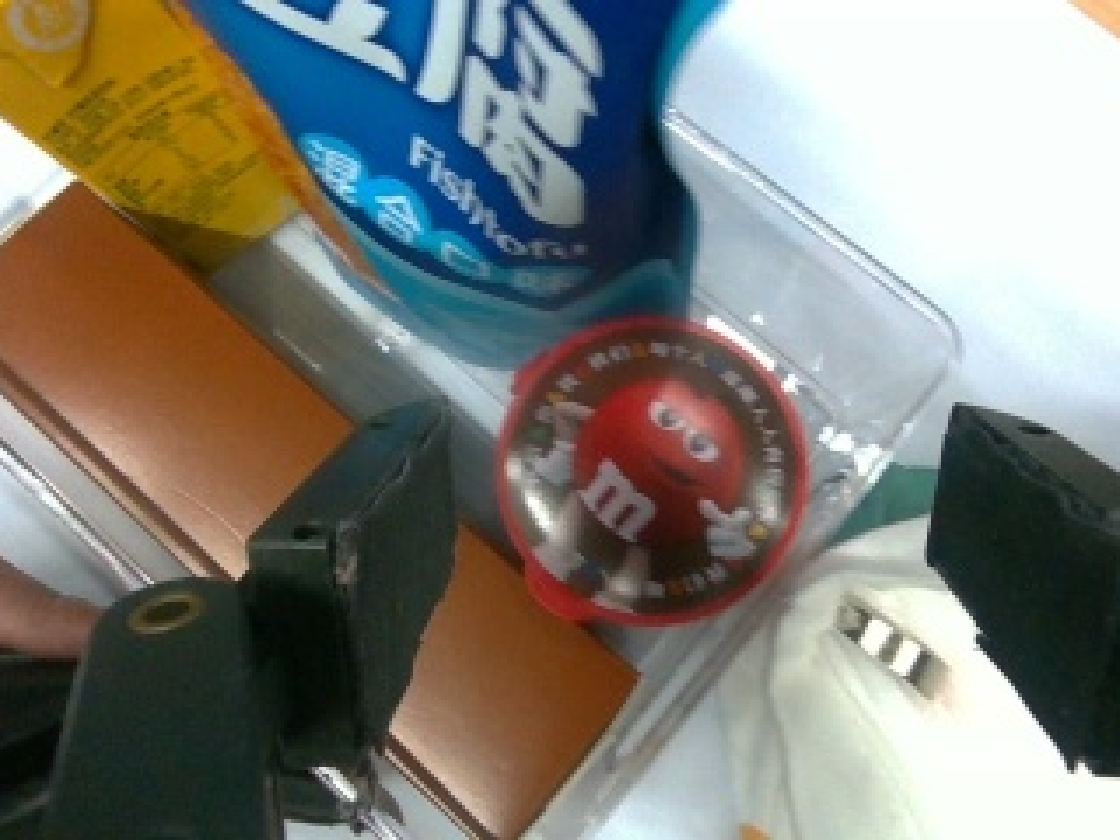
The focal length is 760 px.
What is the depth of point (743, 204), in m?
0.257
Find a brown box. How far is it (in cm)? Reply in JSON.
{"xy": [75, 316], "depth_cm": 17.8}
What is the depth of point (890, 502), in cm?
22.5
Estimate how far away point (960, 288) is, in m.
0.253
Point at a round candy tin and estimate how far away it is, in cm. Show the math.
Position in the image: (652, 463)
Endpoints: (498, 470), (806, 470)
Span in pixels = 806 − 498 = 308 px
Physical span ≈ 6.1 cm
Distance from the camera = focal length × physical span / span in pixels = 760 × 6.1 / 308 = 15.1 cm
